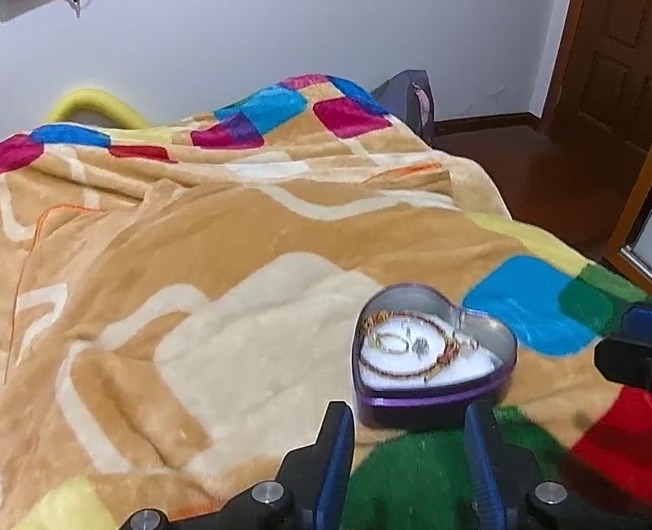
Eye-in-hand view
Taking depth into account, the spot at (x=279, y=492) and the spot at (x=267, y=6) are 144.4 centimetres apart.
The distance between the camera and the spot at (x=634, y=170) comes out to 147.3 centimetres.
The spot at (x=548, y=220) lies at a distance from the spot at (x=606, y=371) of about 145.5 centimetres.
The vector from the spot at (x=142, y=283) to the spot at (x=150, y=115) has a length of 116.2 centimetres.
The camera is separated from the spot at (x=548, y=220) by 137.3 centimetres.
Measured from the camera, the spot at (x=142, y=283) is 31.6 centimetres away.
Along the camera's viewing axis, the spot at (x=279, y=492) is 7.8 centimetres out.
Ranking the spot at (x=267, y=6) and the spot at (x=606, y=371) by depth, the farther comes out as the spot at (x=267, y=6).
